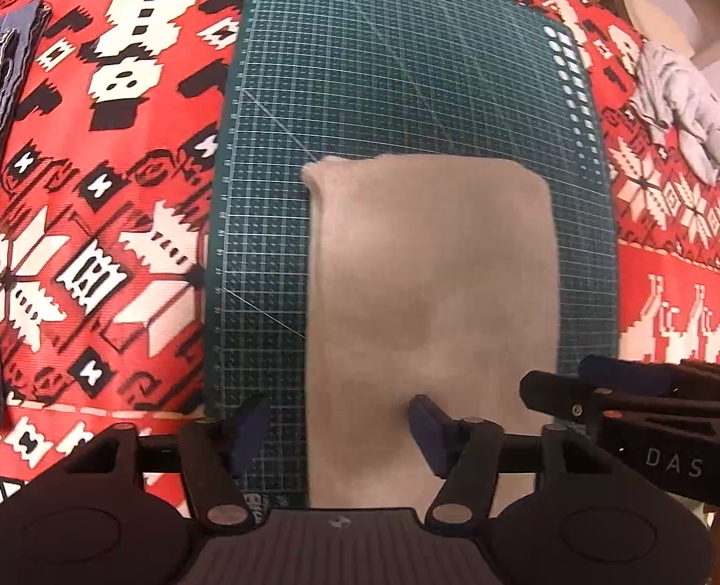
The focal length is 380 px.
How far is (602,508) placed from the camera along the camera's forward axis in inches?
2.04

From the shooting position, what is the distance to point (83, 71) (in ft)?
0.566

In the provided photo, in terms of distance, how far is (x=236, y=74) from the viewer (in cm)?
19.8

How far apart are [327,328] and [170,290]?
0.087 meters

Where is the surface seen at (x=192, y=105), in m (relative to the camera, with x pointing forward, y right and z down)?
(0.193, -0.098, -0.113)

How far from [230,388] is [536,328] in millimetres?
170

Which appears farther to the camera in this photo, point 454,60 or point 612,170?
point 612,170

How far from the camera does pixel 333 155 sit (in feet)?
0.691

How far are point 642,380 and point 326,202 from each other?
18.1cm

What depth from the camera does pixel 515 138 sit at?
24.4 centimetres

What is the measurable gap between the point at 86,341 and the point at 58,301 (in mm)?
30

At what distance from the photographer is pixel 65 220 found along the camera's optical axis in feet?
0.555

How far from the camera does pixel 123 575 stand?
36 mm

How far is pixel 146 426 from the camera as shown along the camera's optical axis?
177mm

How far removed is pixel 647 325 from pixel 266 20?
39.0 centimetres

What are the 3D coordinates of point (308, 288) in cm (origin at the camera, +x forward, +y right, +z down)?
(19.0, -2.6, -0.2)

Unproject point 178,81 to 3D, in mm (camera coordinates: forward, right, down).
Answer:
(191, -109, -133)

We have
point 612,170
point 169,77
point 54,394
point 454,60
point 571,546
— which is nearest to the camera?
point 571,546

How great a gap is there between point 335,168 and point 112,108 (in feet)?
0.486

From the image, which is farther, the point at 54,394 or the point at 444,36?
the point at 444,36

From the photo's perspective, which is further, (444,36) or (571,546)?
(444,36)

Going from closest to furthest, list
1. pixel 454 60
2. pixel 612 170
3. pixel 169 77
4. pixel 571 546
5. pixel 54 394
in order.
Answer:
pixel 571 546 < pixel 54 394 < pixel 169 77 < pixel 454 60 < pixel 612 170

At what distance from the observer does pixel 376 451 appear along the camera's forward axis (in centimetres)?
18.0
